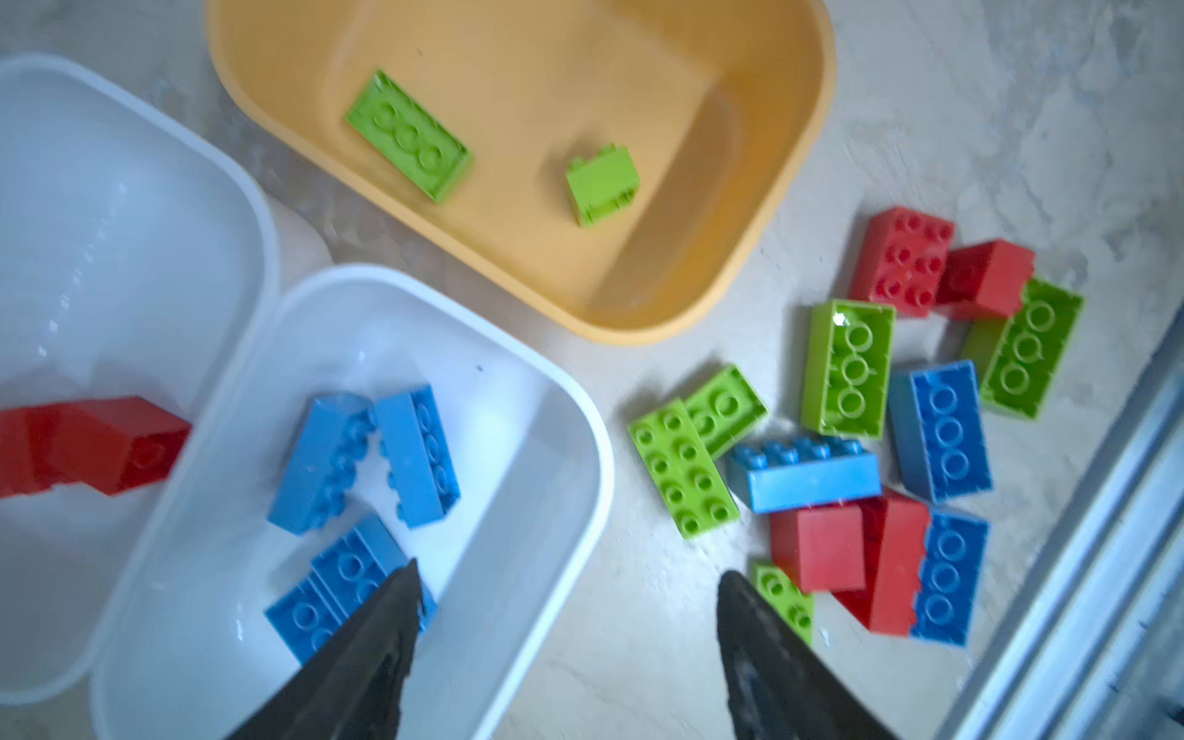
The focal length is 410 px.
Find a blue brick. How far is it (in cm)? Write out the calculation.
Pixel: (939, 438)
Edges: (928, 369), (950, 498)
Size in the image = √((950 − 928)² + (498 − 369)²) = 131 px
True size ≈ 6.4 cm
Depth = focal length × true size / size in the image = 410 × 6.4 / 131 = 20.0 cm
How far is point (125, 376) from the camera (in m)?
0.239
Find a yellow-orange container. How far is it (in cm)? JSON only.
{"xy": [700, 83], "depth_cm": 22.7}
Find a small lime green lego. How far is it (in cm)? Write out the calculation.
Pixel: (602, 180)
Edges: (570, 197), (636, 170)
Size in the image = √((636 − 570)² + (197 − 170)²) = 71 px
True size ≈ 3.4 cm
Depth = focal length × true size / size in the image = 410 × 3.4 / 71 = 19.6 cm
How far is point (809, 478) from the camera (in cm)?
20.3
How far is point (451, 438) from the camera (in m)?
0.236
